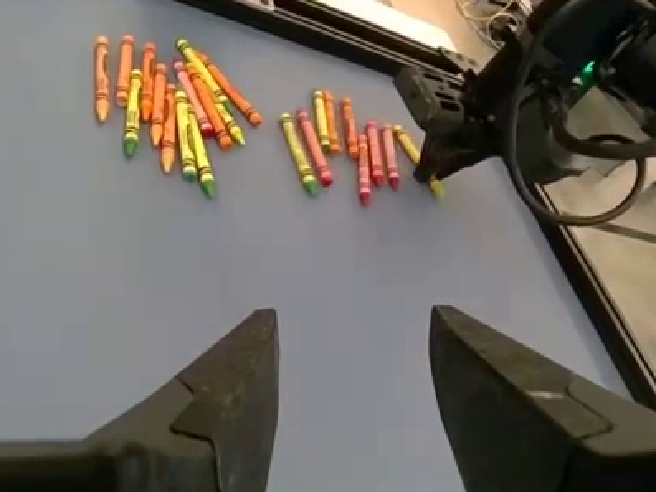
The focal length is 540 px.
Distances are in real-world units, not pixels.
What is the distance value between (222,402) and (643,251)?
10.469 feet

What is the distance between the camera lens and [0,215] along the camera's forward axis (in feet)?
0.90

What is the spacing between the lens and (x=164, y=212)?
1.091ft

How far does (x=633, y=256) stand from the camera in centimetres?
274.0

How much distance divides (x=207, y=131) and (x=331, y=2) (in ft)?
1.10

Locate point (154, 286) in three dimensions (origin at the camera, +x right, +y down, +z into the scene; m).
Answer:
(-0.097, 0.023, 0.295)

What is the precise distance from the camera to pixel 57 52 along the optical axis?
37.5cm

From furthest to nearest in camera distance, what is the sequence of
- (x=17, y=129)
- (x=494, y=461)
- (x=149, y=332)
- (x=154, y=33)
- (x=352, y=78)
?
1. (x=352, y=78)
2. (x=154, y=33)
3. (x=17, y=129)
4. (x=149, y=332)
5. (x=494, y=461)

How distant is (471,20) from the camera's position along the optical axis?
3716 mm

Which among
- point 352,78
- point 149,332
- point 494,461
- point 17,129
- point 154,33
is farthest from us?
point 352,78

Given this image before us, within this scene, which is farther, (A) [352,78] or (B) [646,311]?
(B) [646,311]

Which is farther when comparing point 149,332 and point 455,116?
point 455,116

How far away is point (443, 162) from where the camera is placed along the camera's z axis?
47.3 centimetres

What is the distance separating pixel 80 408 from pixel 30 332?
4.5 centimetres

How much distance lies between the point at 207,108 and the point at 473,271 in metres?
0.25

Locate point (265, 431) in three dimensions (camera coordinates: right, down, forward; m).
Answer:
(-0.011, 0.033, 0.094)

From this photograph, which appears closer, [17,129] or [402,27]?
[17,129]

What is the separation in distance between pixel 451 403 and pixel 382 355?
0.26m

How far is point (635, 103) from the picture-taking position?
0.38m

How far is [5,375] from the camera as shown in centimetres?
23.0

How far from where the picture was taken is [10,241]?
27.0cm

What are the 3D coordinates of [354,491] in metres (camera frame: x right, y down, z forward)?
(0.013, 0.127, 0.279)

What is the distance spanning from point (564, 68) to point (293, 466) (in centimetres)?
32.5
